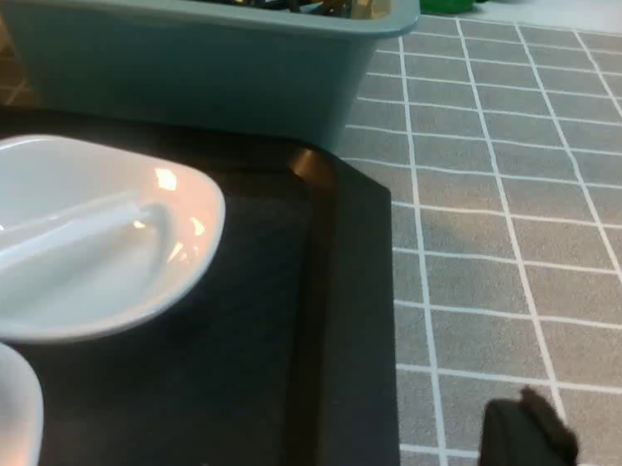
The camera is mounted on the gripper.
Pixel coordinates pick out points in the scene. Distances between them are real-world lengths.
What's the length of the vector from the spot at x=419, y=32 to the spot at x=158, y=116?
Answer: Straight line: 245 millimeters.
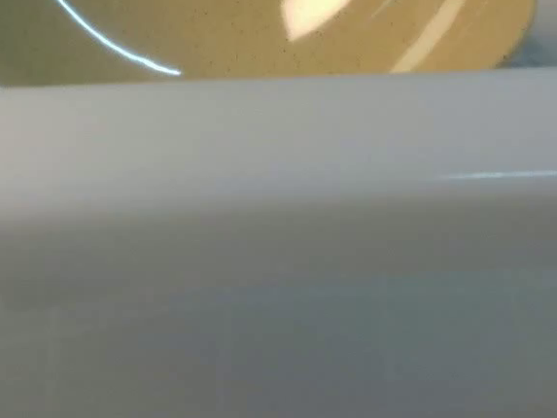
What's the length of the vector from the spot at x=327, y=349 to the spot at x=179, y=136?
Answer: Straight line: 57 millimeters.
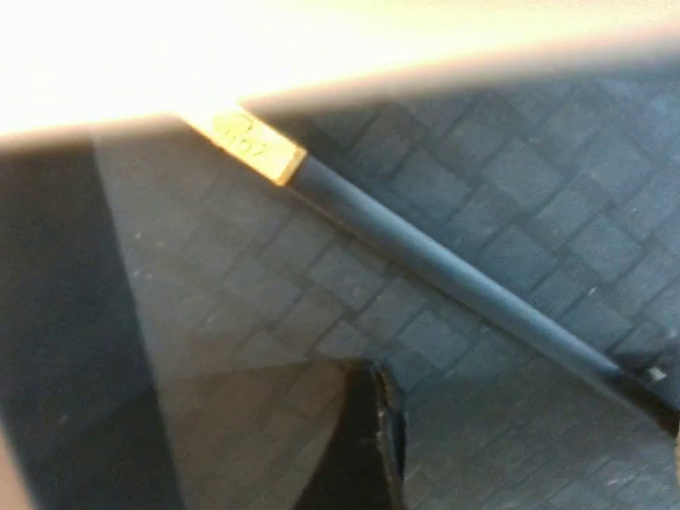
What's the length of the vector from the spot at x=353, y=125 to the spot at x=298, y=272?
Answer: Straight line: 27 millimeters.
